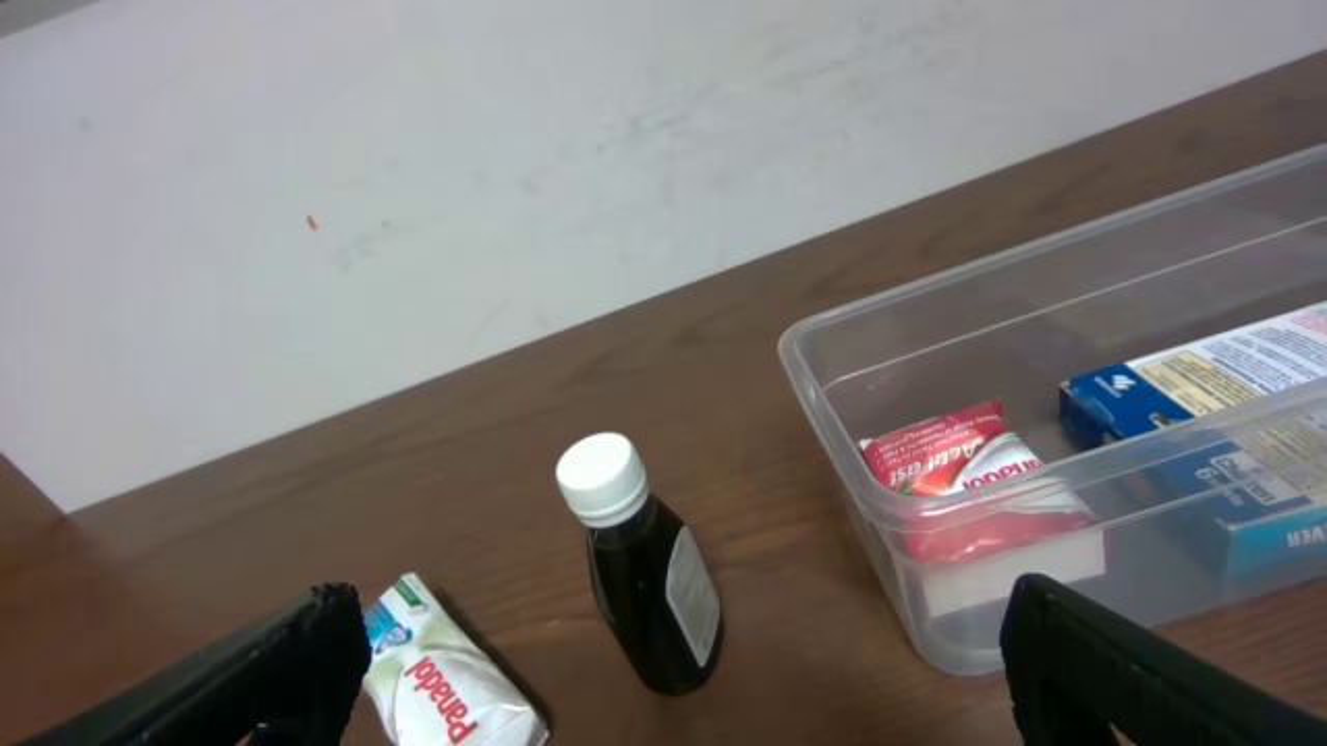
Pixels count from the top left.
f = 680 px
Between the white cap at pixel (602, 469) and the dark bottle, the bigger one in real life is the dark bottle.
To get to the spot where the white packet at pixel (444, 695) is, the white cap at pixel (602, 469) should go, by the camera's axes, 69 mm to the left, 99 mm down and 39 mm forward.
In the image, the dark bottle is, relative to the white packet, on the right.
In image terms, the vertical direction the dark bottle must move to reach the white cap at pixel (602, 469) is up.
